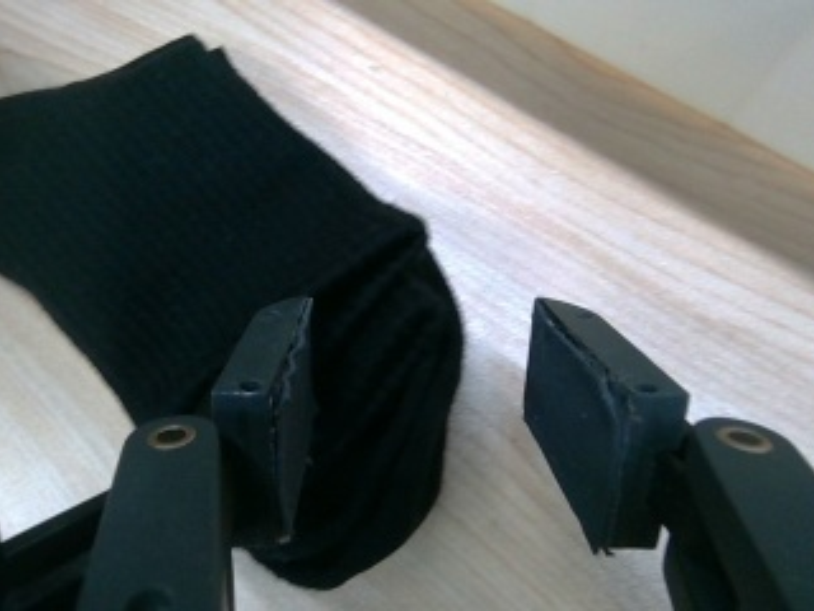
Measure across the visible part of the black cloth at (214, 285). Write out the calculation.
Actual span ≈ 7.4 cm
Edge pixels: (115, 388), (333, 164)
Span in pixels = √((333 - 115)² + (388 - 164)²) = 313 px
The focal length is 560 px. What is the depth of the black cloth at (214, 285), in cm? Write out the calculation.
Depth = focal length · actual span / span in pixels = 560 · 7.4 / 313 = 13.2 cm
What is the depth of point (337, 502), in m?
0.103
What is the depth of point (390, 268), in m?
0.121
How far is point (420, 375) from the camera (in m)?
0.112
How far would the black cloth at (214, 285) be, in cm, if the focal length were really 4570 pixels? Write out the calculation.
Depth = focal length · actual span / span in pixels = 4570 · 7.4 / 313 = 108.0 cm
